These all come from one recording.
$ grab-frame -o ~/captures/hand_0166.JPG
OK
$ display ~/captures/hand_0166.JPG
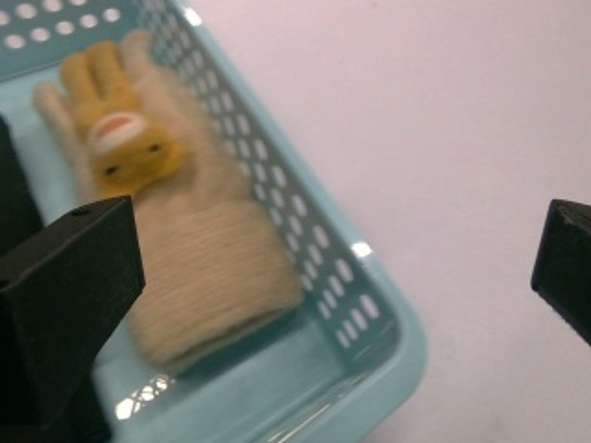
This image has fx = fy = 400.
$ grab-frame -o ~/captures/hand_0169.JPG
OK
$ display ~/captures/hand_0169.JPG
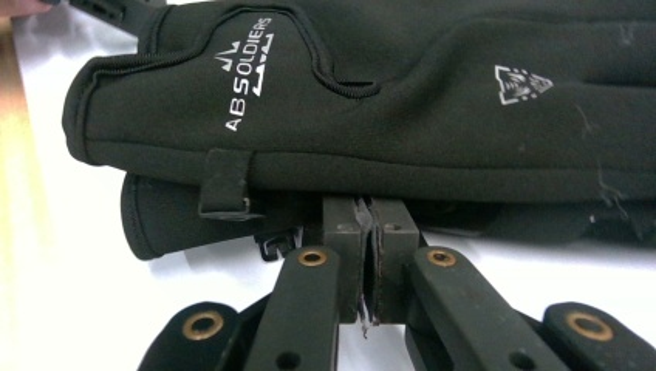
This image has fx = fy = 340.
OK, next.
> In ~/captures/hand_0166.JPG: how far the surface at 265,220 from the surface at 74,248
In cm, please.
11.4 centimetres.
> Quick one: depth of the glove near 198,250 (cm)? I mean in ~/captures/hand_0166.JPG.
16.8 centimetres.
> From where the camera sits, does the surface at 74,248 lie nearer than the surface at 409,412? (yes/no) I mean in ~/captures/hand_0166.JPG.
Yes.
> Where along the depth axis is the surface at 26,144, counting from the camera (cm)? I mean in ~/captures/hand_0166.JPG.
23.9 centimetres.
